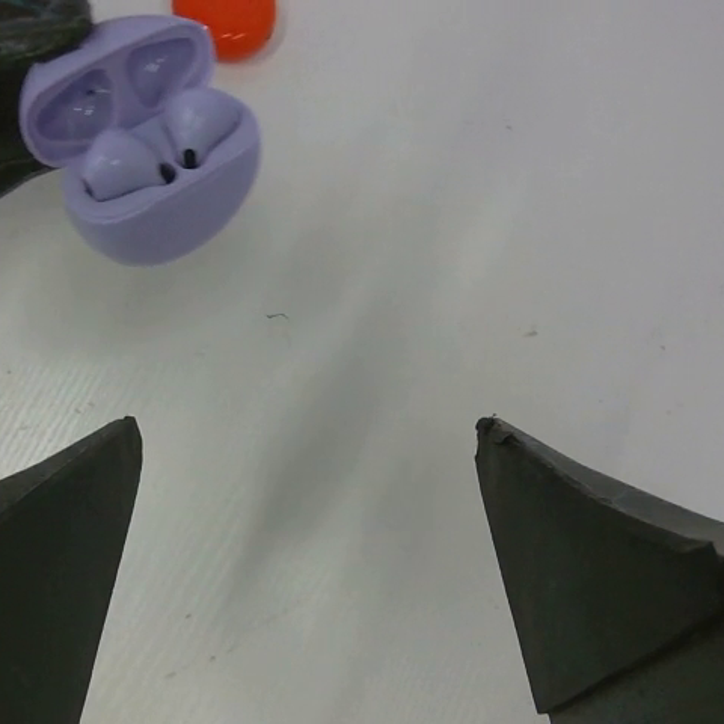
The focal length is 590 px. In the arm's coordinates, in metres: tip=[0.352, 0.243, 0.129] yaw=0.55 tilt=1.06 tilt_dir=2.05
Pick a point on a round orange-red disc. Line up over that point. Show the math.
Round orange-red disc: at (240, 23)
Going straight down, the gripper lands at: (274, 445)
Gap right in the picture ~ -0.019 m
Gap up in the picture ~ 0.192 m
Picture right, in the arm's axes = (cos(yaw), sin(yaw)) = (cos(0.55), sin(0.55)) = (0.853, 0.523)
Picture up, in the arm's axes = (-sin(yaw), cos(yaw)) = (-0.523, 0.853)
Move = gap right * picture right + gap up * picture up = -0.019 * (0.853, 0.523) + 0.192 * (-0.523, 0.853) = (-0.117, 0.154) m
Goal = tip + move = (0.352, 0.243) + (-0.117, 0.154) = (0.235, 0.397) m
Distance to move = sqrt((-0.117)**2 + 0.154**2) = 0.193 m
Lined up already (within 0.02 m)? 0.193 >= 0.02, so no
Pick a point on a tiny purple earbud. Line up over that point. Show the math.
Tiny purple earbud: at (122, 165)
Going straight down, the gripper lands at: (274, 445)
Gap right in the picture ~ -0.043 m
Gap up in the picture ~ 0.053 m
Picture right, in the arm's axes = (cos(yaw), sin(yaw)) = (cos(0.55), sin(0.55)) = (0.853, 0.523)
Picture up, in the arm's axes = (-sin(yaw), cos(yaw)) = (-0.523, 0.853)
Move = gap right * picture right + gap up * picture up = -0.043 * (0.853, 0.523) + 0.053 * (-0.523, 0.853) = (-0.064, 0.023) m
Goal = tip + move = (0.352, 0.243) + (-0.064, 0.023) = (0.288, 0.266) m
Distance to move = sqrt((-0.064)**2 + 0.023**2) = 0.068 m
Lined up already (within 0.02 m)? 0.068 >= 0.02, so no
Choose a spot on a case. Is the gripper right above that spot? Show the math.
Case: at (139, 61)
Going straight down, the gripper lands at: (274, 445)
Gap right in the picture ~ -0.041 m
Gap up in the picture ~ 0.077 m
Picture right, in the arm's axes = (cos(yaw), sin(yaw)) = (cos(0.55), sin(0.55)) = (0.853, 0.523)
Picture up, in the arm's axes = (-sin(yaw), cos(yaw)) = (-0.523, 0.853)
Move = gap right * picture right + gap up * picture up = -0.041 * (0.853, 0.523) + 0.077 * (-0.523, 0.853) = (-0.075, 0.044) m
Goal = tip + move = (0.352, 0.243) + (-0.075, 0.044) = (0.277, 0.287) m
Distance to move = sqrt((-0.075)**2 + 0.044**2) = 0.087 m
Lined up (within 0.02 m)? 0.087 >= 0.02, so no
